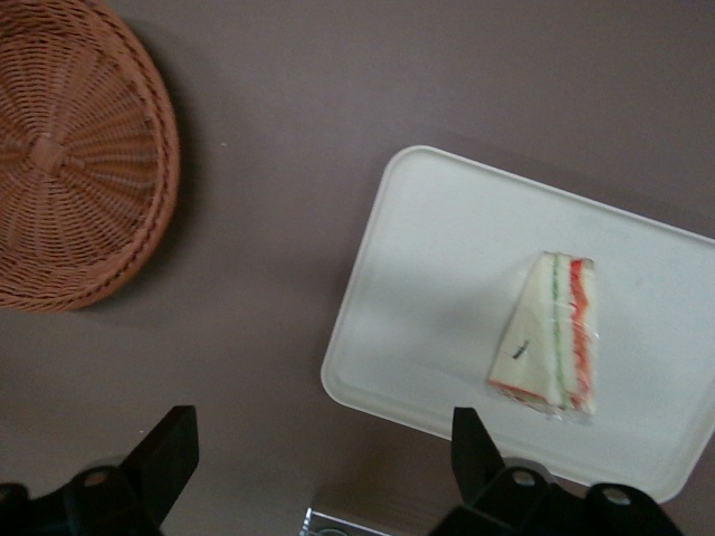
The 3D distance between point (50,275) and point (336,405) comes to 31.5 centimeters.
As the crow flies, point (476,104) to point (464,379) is 26.1 centimeters.
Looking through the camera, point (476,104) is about 38.5 centimeters away.
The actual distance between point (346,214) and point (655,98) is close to 28.7 centimeters.
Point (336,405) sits 45.1 centimeters from the camera.
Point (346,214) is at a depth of 41.3 centimeters.
